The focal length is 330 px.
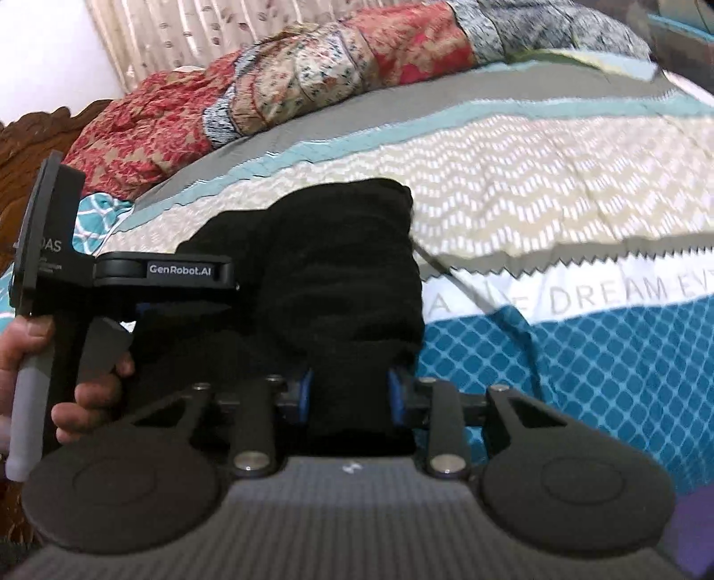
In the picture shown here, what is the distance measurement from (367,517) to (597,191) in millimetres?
292

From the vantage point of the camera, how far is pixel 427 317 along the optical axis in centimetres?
19.9

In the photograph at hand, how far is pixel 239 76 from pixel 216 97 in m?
0.096

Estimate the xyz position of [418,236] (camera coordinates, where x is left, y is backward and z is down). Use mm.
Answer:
(-54, -260, -39)

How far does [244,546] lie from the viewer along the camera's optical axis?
0.034 metres

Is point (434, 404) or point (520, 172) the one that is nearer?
point (434, 404)

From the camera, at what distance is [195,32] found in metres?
0.974

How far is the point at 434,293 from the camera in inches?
8.30

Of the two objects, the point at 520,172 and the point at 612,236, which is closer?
the point at 612,236

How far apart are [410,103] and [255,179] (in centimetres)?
29.9

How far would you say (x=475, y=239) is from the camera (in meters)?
0.229

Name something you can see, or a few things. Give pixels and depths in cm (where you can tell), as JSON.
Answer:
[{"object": "carved wooden headboard", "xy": [26, 142]}, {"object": "curtain", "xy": [201, 31], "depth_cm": 97.5}, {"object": "pants", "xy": [338, 285]}]

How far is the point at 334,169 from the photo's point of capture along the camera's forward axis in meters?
0.425

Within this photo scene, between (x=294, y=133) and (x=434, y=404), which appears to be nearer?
(x=434, y=404)

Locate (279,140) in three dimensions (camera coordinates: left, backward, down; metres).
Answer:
(0.138, -0.593, -0.280)

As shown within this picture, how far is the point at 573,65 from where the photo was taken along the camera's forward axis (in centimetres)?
45.1

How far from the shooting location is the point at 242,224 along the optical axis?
0.255 m

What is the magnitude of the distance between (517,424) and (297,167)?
1.514 feet
